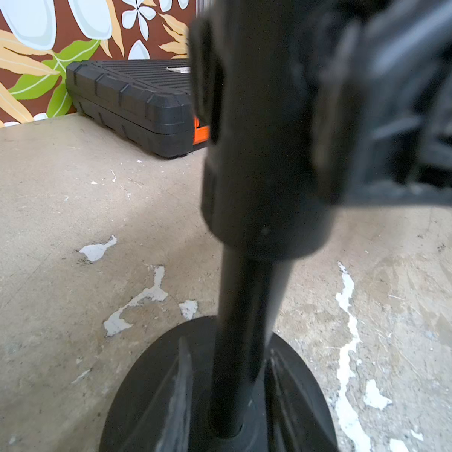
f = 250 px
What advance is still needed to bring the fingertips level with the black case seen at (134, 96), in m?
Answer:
About 0.304 metres.
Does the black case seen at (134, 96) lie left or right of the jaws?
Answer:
Left.
